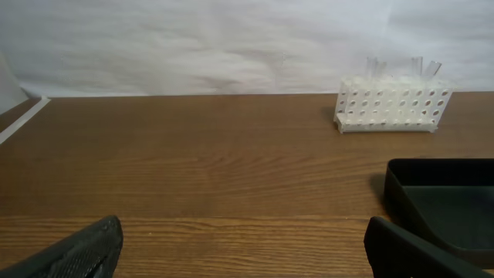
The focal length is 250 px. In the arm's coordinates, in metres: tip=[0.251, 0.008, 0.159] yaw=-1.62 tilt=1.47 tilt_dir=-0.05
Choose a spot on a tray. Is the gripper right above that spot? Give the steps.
Tray: at (438, 189)
Where the gripper would land: below the image
Error right in the image ≈ 0.253 m
Error up in the image ≈ 0.203 m
Image right, in the arm's axes = (cos(yaw), sin(yaw)) = (cos(-1.62), sin(-1.62)) = (-0.049, -0.999)
Image up, in the arm's axes = (-sin(yaw), cos(yaw)) = (0.999, -0.049)
Move = error right × image right + error up × image up = 0.253 × (-0.049, -0.999) + 0.203 × (0.999, -0.049) = (0.190, -0.263) m
Goal = tip + move = (0.251, 0.008) + (0.190, -0.263) = (0.441, -0.255) m
Distance to move = √(0.190² + (-0.263)²) = 0.324 m
Lined up (within 0.02 m)? 0.324 ≥ 0.02, so no
